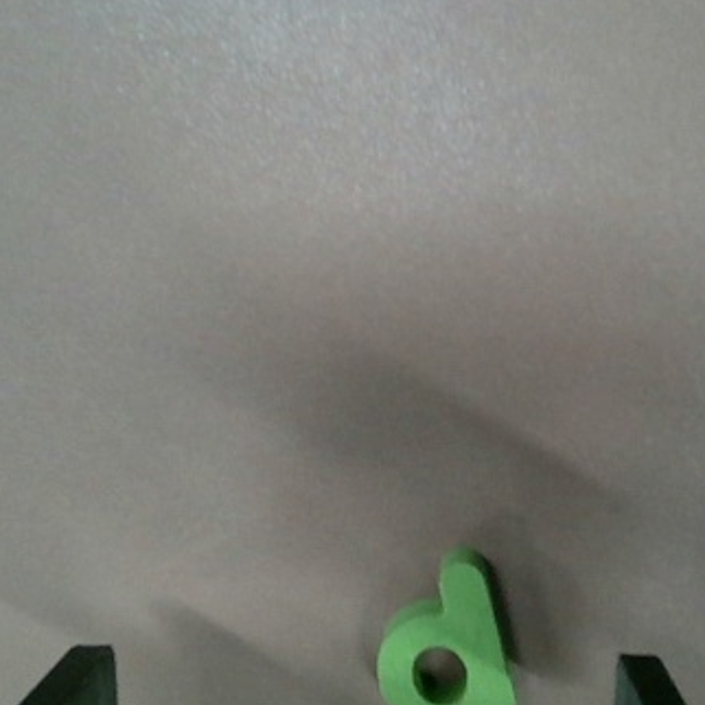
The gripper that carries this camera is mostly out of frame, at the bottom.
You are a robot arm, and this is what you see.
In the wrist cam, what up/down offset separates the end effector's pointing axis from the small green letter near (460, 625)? 17 mm up
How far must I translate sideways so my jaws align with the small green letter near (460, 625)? 18 mm to the right
